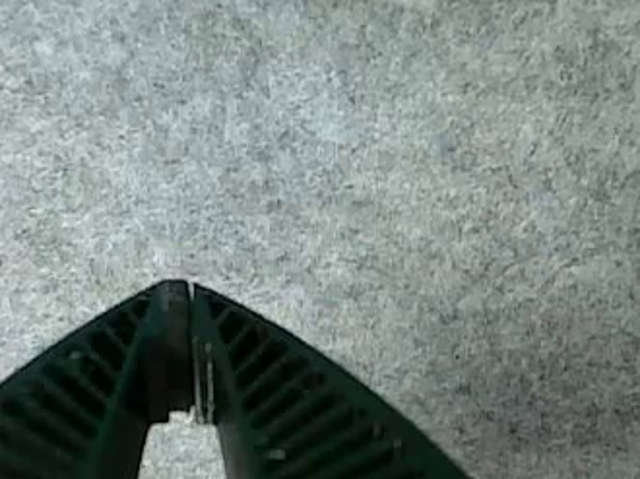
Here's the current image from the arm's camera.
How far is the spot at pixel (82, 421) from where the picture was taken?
~9.9 cm.
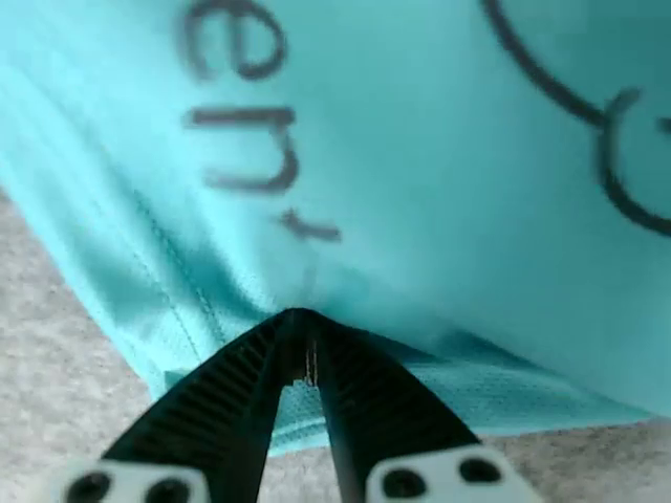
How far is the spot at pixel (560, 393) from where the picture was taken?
~13.1 cm.
